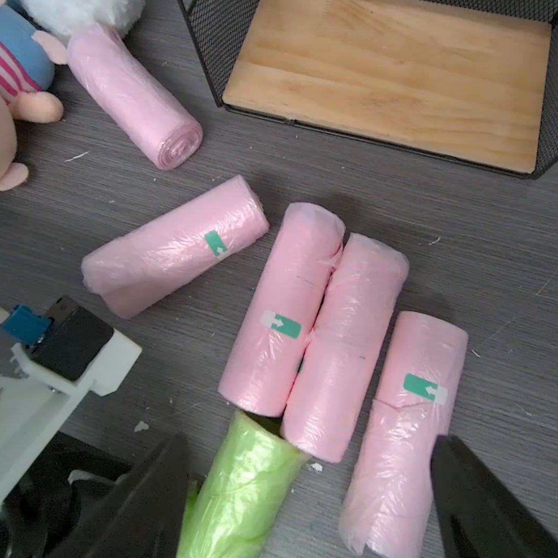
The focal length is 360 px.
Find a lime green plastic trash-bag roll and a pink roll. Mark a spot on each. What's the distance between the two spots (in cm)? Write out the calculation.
Lime green plastic trash-bag roll: at (255, 469), depth ≈ 22.0 cm
Pink roll: at (266, 356), depth ≈ 23.7 cm
Gap in the image plane ≈ 6.0 cm
Depth gap = 23.7 − 22.0 = 1.7 cm
Total distance = √(gap in the image plane² + depth gap²) = √(6.0² + 1.7²) = 6.2 cm
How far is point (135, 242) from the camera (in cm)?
26.6
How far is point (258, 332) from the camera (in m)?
0.244
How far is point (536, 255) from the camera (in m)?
0.290
